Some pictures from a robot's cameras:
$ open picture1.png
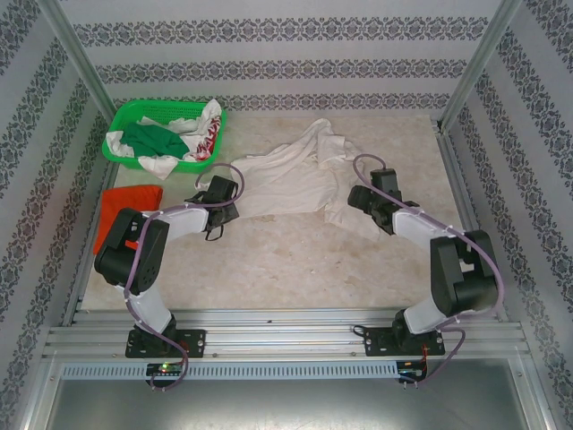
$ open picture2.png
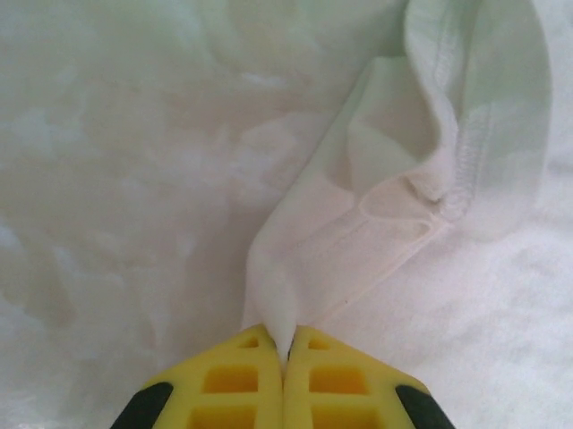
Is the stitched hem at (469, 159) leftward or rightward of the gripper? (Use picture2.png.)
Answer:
right
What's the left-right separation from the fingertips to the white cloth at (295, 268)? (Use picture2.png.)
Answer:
4 mm right
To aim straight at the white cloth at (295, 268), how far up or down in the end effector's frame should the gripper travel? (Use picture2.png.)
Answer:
13 mm up
